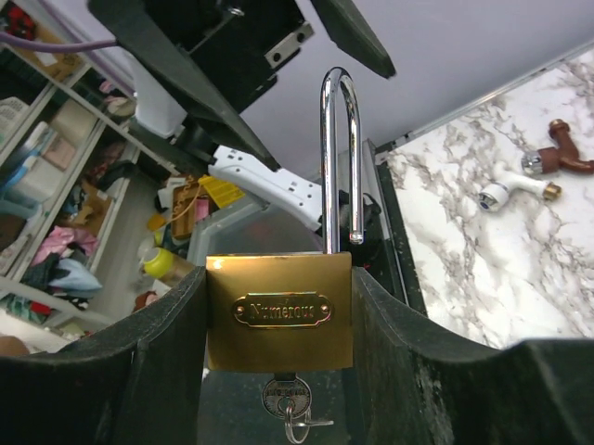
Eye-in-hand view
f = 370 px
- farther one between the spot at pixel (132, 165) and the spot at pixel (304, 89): spot at pixel (132, 165)
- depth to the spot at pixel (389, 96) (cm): 75.1
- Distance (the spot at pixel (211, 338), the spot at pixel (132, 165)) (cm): 270.9
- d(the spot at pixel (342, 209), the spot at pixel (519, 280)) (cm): 26.4
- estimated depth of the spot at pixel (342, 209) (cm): 56.0
